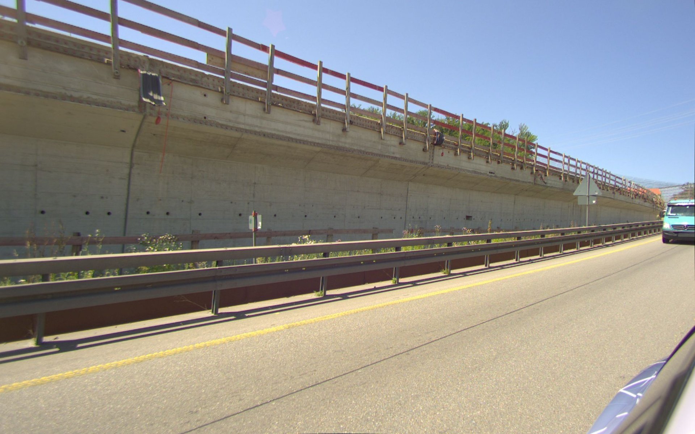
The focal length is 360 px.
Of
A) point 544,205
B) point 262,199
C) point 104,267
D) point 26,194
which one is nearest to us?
point 104,267

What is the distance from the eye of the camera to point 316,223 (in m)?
11.8

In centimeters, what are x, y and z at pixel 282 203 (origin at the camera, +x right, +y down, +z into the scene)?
(-185, -27, 1095)

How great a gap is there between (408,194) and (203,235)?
29.7ft

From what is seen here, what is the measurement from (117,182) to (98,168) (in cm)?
45

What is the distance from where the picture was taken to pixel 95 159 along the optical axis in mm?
7872

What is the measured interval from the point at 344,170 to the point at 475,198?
8945 millimetres

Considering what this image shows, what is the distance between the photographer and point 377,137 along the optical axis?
39.3ft

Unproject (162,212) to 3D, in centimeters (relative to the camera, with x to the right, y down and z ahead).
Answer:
(-442, -1, 880)

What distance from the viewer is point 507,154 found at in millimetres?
18100

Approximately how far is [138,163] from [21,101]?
2.34 m

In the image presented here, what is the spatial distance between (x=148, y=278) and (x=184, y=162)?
3270mm

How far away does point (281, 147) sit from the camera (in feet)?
32.9

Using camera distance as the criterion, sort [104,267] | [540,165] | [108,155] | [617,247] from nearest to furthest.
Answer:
[104,267] → [108,155] → [617,247] → [540,165]

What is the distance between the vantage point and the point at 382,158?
12.4m

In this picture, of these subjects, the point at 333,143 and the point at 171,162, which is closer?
the point at 171,162

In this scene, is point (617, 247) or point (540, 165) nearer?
point (617, 247)

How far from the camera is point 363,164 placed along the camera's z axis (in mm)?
12270

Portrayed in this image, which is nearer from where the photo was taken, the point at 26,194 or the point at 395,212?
the point at 26,194

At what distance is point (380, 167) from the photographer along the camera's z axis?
42.6 feet

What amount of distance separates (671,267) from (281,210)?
11.4 metres

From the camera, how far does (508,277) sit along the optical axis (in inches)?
332

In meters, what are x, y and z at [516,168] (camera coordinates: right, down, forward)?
(9.09, -2.22, 18.83)
